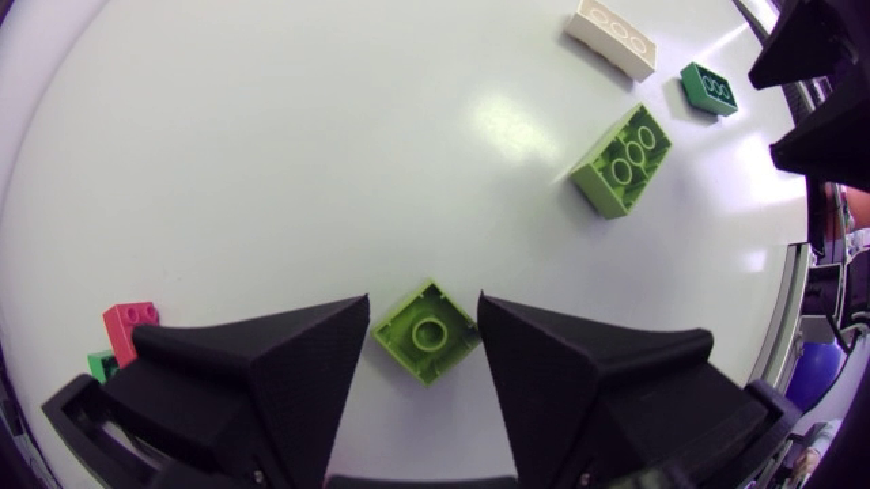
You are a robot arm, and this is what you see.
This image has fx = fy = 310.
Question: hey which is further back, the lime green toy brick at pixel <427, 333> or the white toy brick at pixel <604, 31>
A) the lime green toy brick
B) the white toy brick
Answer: B

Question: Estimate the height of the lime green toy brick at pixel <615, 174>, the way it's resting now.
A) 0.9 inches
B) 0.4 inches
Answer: A

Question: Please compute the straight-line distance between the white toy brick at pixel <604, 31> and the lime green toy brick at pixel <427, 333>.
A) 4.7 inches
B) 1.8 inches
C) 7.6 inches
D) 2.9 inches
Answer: C

